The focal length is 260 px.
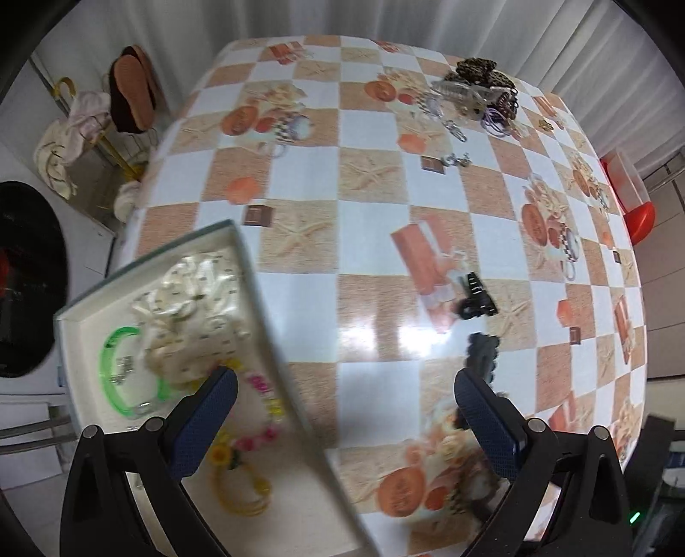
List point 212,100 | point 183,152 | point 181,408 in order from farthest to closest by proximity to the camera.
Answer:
point 212,100 > point 183,152 > point 181,408

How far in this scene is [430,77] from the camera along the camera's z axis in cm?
28.6

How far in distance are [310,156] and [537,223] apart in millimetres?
259

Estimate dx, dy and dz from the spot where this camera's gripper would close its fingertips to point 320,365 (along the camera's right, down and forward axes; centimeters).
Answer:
(-1.8, 1.8, 5.5)

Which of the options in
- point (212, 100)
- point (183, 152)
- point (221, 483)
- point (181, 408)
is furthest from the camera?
point (212, 100)

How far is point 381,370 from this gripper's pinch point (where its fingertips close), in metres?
0.068

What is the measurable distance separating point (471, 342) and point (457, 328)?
1.8cm

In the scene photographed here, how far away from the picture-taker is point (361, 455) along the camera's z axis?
17.2cm

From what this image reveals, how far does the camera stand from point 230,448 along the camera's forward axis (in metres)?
0.156

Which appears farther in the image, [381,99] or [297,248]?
[381,99]

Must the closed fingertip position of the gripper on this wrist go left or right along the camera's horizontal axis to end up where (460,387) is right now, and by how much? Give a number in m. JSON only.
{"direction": "right", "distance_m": 0.048}

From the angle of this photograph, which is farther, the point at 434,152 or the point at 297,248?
the point at 434,152

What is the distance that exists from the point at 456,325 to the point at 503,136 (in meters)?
0.280

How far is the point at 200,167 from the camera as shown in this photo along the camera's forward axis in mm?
211

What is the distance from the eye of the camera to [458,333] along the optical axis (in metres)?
0.200

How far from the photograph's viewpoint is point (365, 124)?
0.798 ft

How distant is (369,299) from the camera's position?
200 mm

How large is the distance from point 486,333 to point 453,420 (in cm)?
7.9

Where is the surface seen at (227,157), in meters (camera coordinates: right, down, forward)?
(-0.115, -0.131, 0.216)

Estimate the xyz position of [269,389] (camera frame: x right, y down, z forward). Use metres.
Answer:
(-0.053, 0.068, 0.171)

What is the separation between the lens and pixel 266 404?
168 millimetres

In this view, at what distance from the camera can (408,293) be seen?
0.669 ft

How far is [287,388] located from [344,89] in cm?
33.0

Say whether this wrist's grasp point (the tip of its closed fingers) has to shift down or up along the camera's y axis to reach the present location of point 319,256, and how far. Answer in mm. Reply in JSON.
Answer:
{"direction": "up", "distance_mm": 63}

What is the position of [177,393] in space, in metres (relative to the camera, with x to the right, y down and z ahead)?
(-0.128, 0.077, 0.161)

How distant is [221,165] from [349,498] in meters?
0.314

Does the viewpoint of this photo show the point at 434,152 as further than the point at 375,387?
Yes
